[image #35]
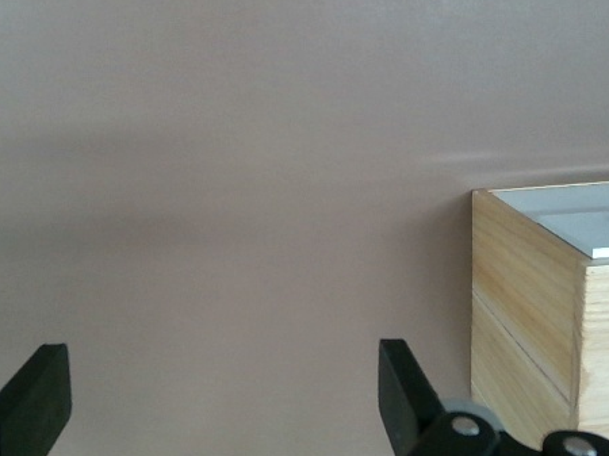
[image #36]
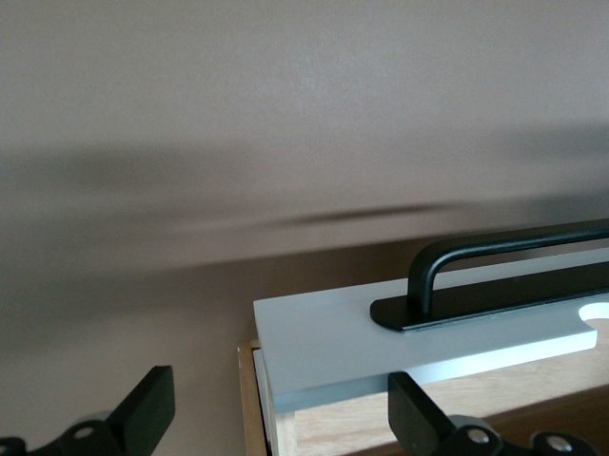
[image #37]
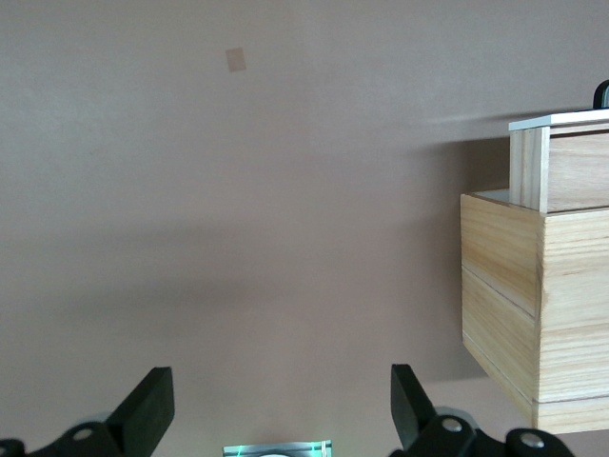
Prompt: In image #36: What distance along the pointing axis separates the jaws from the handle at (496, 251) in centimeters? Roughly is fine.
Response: Something like 3 cm.

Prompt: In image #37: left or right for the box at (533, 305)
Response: Pretty sure it's right.

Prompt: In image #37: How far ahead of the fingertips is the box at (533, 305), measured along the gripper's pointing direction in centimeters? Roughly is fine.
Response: Roughly 24 cm ahead of the tips.

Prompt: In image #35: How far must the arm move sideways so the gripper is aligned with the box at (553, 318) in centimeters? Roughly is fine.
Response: 25 cm right, more or less.

